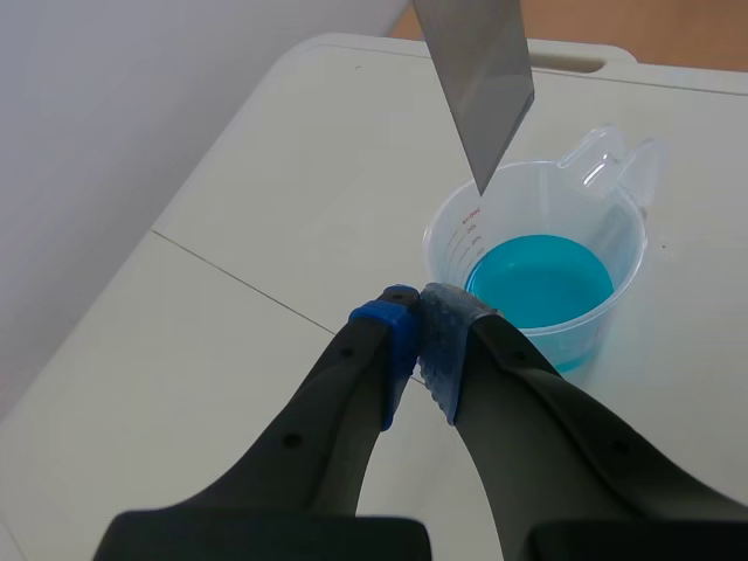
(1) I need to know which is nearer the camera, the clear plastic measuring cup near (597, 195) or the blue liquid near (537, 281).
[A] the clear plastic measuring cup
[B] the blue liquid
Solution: A
